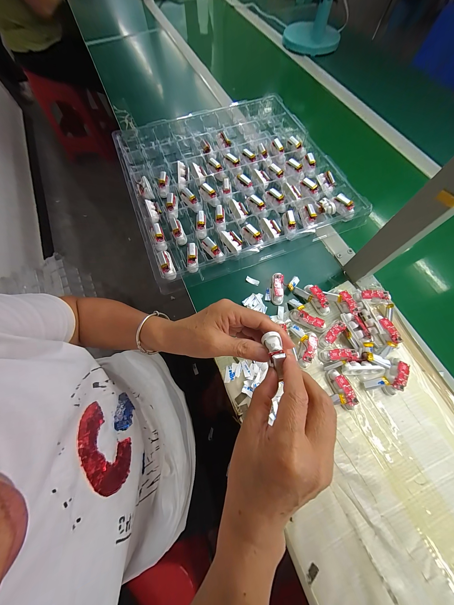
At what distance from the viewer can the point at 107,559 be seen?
0.177 meters

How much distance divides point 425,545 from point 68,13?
2.147 metres

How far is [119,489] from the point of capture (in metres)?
0.215

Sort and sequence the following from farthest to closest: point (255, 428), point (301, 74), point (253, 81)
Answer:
point (253, 81) → point (301, 74) → point (255, 428)

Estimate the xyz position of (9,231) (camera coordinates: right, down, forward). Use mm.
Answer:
(-1322, -433, 1197)

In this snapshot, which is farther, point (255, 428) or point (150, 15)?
point (150, 15)

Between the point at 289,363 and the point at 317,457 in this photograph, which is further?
the point at 289,363

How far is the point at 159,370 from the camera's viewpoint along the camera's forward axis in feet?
1.392

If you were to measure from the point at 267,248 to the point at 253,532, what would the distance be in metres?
0.391

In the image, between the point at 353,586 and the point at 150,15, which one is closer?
the point at 353,586

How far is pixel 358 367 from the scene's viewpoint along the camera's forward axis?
30.6 cm

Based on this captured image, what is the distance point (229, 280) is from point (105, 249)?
133.4 cm

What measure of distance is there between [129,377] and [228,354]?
0.856ft

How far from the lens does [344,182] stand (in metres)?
0.442

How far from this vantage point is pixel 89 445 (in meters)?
0.210

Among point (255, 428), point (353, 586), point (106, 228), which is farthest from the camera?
point (106, 228)

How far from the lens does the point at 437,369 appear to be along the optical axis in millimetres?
322

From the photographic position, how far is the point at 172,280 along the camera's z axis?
36.1cm

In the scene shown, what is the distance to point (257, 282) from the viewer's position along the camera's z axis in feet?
1.257

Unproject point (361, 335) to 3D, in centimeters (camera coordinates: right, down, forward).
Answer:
(22.3, 5.4, 32.6)

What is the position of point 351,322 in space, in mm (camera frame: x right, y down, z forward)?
(211, 33, 333)

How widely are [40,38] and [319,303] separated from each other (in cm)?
189.8

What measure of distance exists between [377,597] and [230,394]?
28.0 cm
